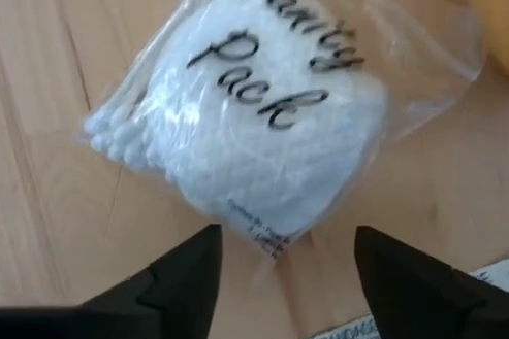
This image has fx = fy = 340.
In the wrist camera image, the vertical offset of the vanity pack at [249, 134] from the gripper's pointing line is four centimetres up.
